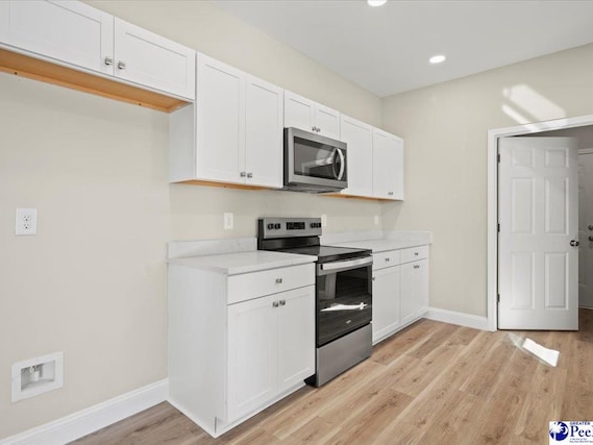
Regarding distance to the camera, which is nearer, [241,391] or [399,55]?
[241,391]

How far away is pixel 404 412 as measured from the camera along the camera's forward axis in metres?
2.10

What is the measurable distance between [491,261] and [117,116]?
3699 millimetres

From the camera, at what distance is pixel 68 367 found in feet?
5.83

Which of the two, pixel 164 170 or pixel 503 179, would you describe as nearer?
pixel 164 170

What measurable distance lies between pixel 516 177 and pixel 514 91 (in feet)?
2.88

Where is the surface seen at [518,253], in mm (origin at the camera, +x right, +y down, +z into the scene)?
(2337, 329, 3675)

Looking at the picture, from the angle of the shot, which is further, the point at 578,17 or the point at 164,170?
the point at 578,17

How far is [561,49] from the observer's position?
129 inches

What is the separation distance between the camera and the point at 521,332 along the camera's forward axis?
3.59 metres

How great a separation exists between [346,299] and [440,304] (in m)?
1.93

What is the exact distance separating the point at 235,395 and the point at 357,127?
2.63 m

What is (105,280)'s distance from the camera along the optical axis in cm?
192

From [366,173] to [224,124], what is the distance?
1820mm

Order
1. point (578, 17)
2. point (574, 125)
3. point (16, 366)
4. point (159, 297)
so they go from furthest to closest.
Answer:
point (574, 125)
point (578, 17)
point (159, 297)
point (16, 366)

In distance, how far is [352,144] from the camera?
131 inches

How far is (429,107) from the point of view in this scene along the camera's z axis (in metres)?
4.07

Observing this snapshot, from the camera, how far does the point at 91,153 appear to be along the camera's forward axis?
1.86m

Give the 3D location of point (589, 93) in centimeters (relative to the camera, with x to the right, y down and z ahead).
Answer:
(264, -117, 316)

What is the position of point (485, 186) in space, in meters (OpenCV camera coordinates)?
(2.01, -0.39, 3.71)

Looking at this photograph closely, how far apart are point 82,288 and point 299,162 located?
1655 mm

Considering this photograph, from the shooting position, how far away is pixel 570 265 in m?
3.57

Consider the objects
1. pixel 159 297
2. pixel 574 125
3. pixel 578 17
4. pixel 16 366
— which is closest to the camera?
pixel 16 366
